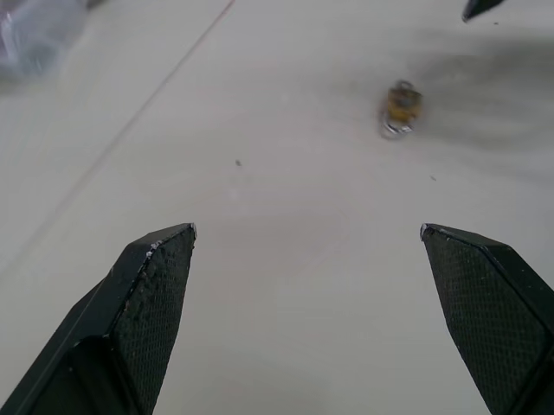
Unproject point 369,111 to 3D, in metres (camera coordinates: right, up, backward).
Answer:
(0.063, 0.067, -0.233)

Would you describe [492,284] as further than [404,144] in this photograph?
No

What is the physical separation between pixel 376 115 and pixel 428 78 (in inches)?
2.25

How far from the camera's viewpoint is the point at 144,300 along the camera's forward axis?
6.7cm

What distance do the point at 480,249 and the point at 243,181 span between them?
0.485 feet

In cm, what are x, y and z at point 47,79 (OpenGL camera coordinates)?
(-18.6, 10.6, -27.1)

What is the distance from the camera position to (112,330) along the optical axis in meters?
0.06

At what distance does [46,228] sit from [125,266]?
0.545ft

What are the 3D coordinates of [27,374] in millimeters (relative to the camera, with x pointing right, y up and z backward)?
(-40, -26, -53)

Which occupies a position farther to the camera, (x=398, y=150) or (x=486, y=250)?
(x=398, y=150)

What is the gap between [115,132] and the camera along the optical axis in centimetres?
23.9

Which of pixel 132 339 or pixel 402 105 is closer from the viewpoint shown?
pixel 132 339

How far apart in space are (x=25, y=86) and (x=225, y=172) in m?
0.19

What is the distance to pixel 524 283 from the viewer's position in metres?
0.07

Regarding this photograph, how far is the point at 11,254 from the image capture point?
0.620ft

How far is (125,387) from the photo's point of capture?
61mm

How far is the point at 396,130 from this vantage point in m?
0.22

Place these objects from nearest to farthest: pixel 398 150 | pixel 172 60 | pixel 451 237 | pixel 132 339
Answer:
pixel 132 339 < pixel 451 237 < pixel 398 150 < pixel 172 60

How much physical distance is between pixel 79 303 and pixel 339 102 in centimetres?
21.5

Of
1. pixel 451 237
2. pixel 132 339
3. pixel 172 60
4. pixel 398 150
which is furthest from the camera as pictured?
pixel 172 60

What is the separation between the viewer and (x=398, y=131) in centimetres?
22.2

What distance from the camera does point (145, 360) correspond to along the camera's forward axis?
66 millimetres

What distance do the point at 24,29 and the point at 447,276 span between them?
0.34 metres
